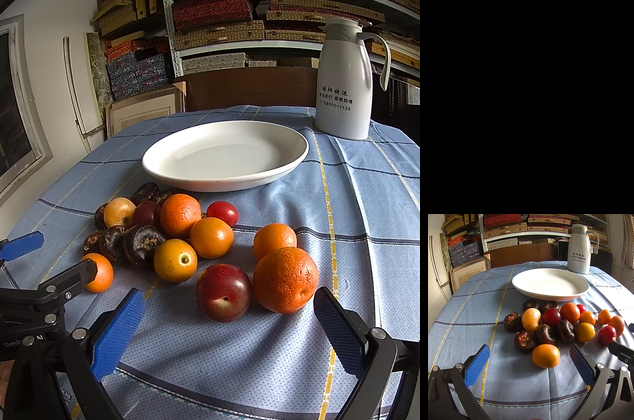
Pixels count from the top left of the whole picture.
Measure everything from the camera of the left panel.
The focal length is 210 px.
1. what is distance of the plum at [223, 292] to the camera
I need it in metres. Digits only.
0.130
2. The plum at [223, 292]: how wide? I need it in metres. Digits only.
0.037
